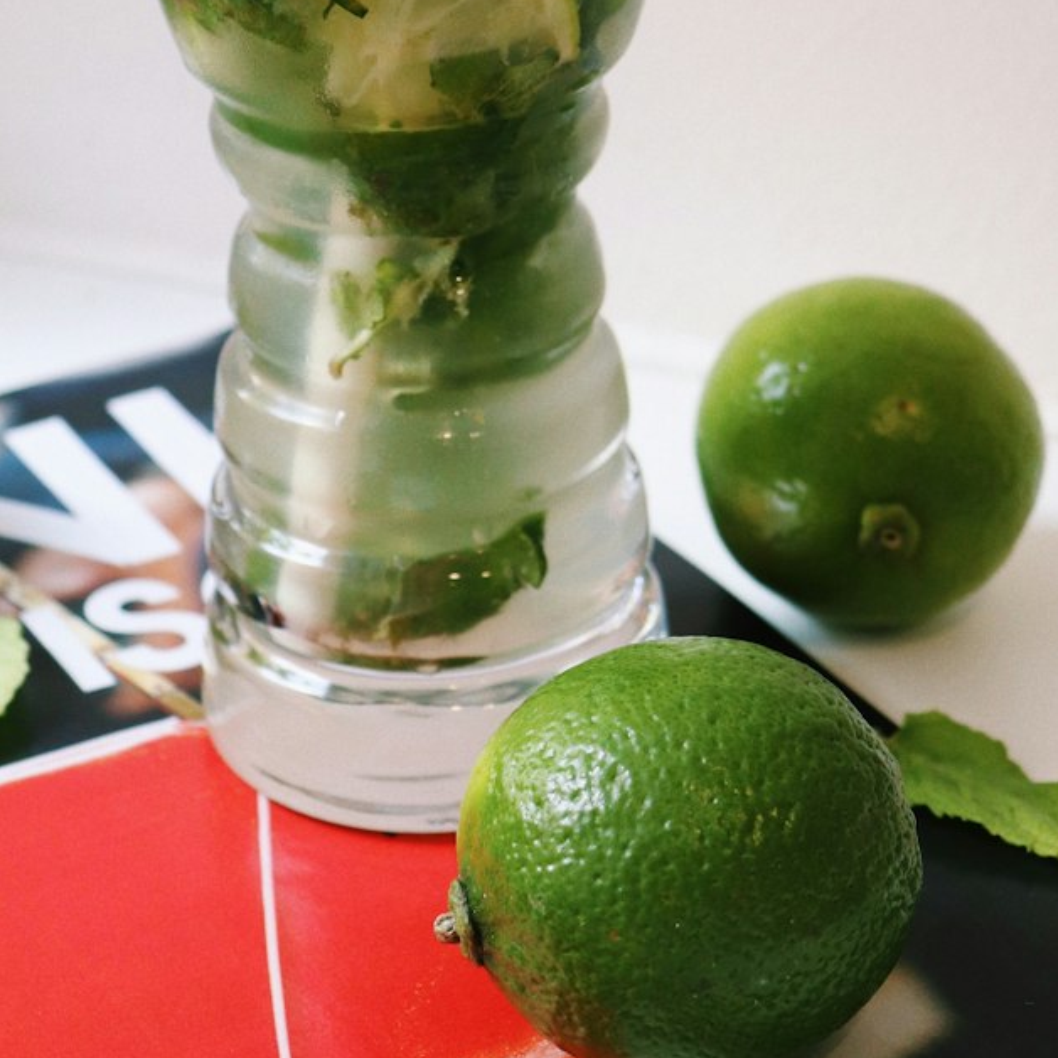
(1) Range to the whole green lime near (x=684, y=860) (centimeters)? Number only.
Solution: 43.8
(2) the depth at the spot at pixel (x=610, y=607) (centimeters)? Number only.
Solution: 52.3
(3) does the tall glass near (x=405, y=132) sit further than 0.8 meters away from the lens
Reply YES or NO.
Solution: NO
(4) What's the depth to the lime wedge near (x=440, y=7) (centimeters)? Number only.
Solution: 46.7
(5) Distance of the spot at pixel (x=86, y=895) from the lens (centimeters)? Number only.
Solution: 49.7
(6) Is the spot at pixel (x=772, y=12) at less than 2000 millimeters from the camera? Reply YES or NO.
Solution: YES
